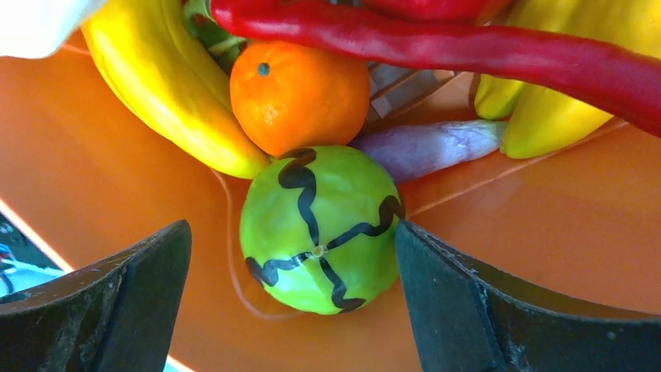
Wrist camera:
The side of the gripper that the pepper at (x=582, y=67) is on is the right.
The axial distance from the jaws to the pepper at (x=582, y=67) is 16 mm.
